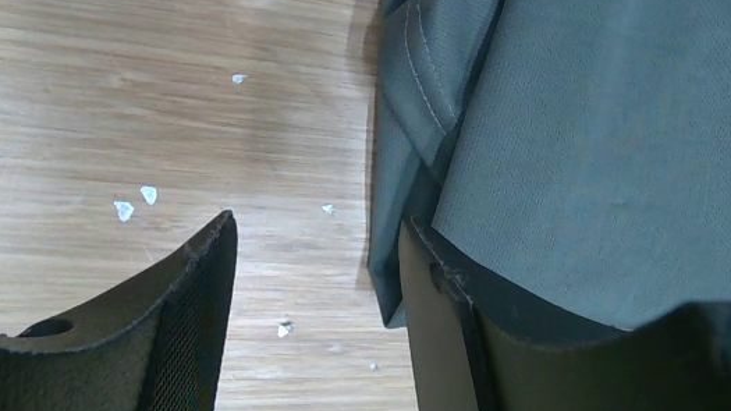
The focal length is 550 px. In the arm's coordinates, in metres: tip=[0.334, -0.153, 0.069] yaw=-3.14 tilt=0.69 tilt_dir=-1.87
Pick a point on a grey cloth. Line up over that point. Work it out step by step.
Grey cloth: pixel (588, 42)
Spot straight below the gripper: (287, 179)
Gap right in the picture: about 0.093 m
Gap up in the picture: about 0.050 m
Picture right, in the arm's axes = (cos(yaw), sin(yaw)) = (cos(-3.14), sin(-3.14)) = (-1.000, -0.002)
Picture up, in the arm's axes = (-sin(yaw), cos(yaw)) = (0.002, -1.000)
Move = gap right * picture right + gap up * picture up = 0.093 * (-1.000, -0.002) + 0.050 * (0.002, -1.000) = (-0.093, -0.050) m
Target = tip + move = (0.334, -0.153) + (-0.093, -0.050) = (0.241, -0.203) m
Distance to move = sqrt((-0.093)^2 + (-0.050)^2) = 0.106 m
Lined up already (within 0.02 m)? 0.106 >= 0.02, so no
